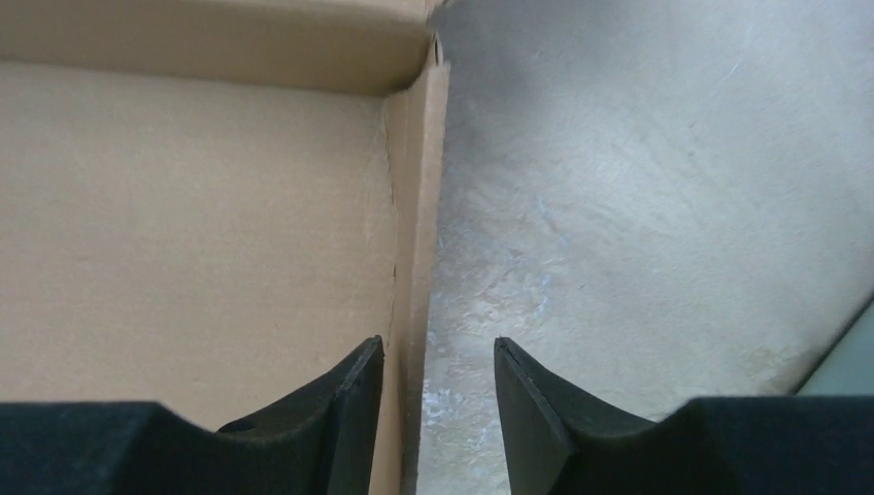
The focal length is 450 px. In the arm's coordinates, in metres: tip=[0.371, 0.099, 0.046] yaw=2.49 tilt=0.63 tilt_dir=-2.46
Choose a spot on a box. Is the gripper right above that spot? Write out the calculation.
Box: pixel (223, 126)
Where the gripper would land: (426, 303)
Error right in the picture ≈ -0.070 m
Error up in the picture ≈ 0.067 m
Picture right, in the arm's axes = (cos(yaw), sin(yaw)) = (cos(2.49), sin(2.49)) = (-0.795, 0.606)
Picture up, in the arm's axes = (-sin(yaw), cos(yaw)) = (-0.606, -0.795)
Move = error right × picture right + error up × picture up = -0.070 × (-0.795, 0.606) + 0.067 × (-0.606, -0.795) = (0.015, -0.096) m
New position = tip + move = (0.371, 0.099) + (0.015, -0.096) = (0.386, 0.003) m
Distance to move = √(0.015² + (-0.096)²) = 0.097 m
Lined up (within 0.02 m)? 0.097 ≥ 0.02, so no
